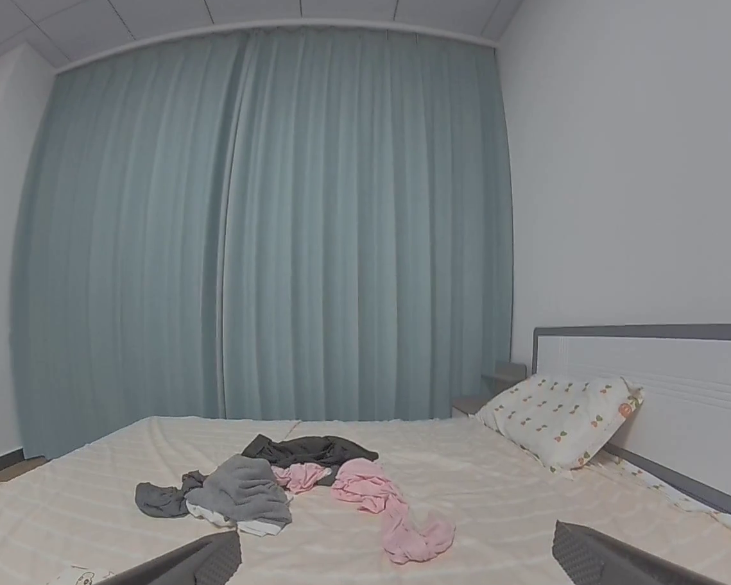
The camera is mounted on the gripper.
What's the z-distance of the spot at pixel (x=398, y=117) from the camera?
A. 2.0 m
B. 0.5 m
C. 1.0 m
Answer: A
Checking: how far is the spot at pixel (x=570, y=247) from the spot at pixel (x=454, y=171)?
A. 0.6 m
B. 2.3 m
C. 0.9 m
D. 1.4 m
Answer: C
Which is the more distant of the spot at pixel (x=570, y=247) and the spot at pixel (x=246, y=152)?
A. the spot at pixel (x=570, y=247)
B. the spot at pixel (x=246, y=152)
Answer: B
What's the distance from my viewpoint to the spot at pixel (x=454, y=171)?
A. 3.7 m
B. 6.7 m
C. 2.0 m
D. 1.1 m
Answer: C
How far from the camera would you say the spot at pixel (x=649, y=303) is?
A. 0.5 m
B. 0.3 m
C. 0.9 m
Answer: C
